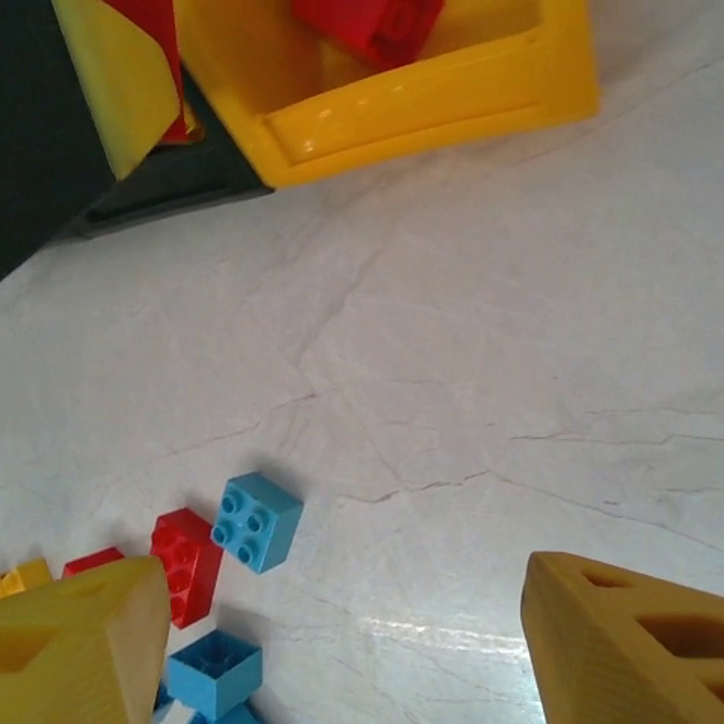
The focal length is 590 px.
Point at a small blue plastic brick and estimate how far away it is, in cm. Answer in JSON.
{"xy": [258, 516], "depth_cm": 25.3}
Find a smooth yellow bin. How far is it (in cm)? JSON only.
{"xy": [507, 67], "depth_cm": 16.9}
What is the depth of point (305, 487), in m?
0.267
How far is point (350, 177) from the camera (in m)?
0.246
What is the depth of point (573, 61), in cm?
15.9
